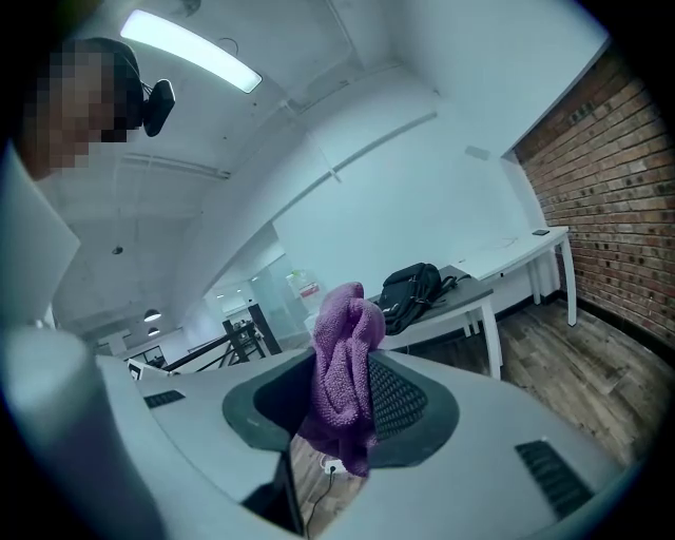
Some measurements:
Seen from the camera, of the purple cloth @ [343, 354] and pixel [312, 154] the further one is pixel [312, 154].
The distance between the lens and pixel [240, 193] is 6.8 feet.
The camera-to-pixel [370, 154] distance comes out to 4.5 feet.
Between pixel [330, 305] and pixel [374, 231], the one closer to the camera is pixel [330, 305].
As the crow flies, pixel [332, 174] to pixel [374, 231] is 2.5 feet.
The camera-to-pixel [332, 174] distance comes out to 5.0 feet.
